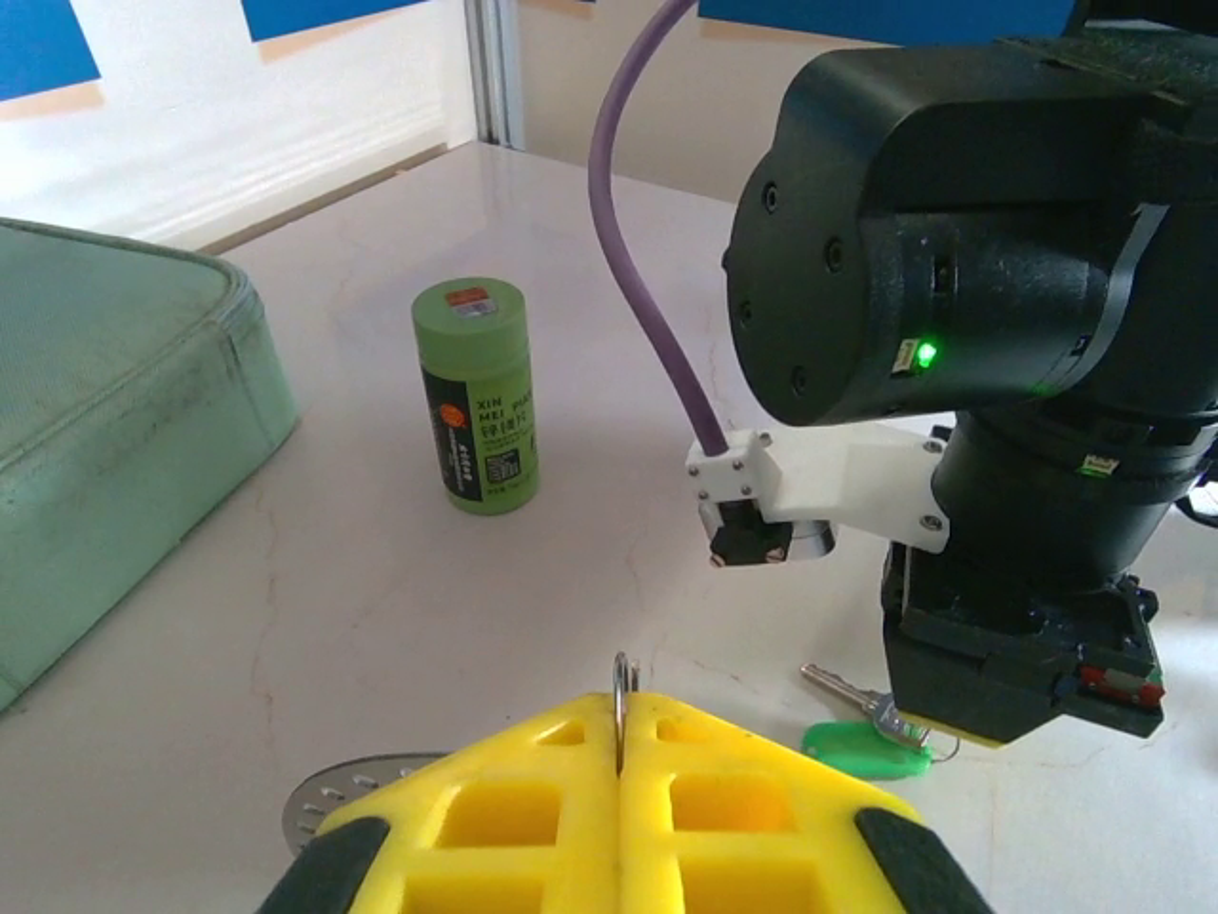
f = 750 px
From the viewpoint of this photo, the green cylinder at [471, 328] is 31.3 cm away.
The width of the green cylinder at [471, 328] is 4.6 cm.
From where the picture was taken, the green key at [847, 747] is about 28.0 cm away.
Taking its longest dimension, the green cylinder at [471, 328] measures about 11.4 cm.
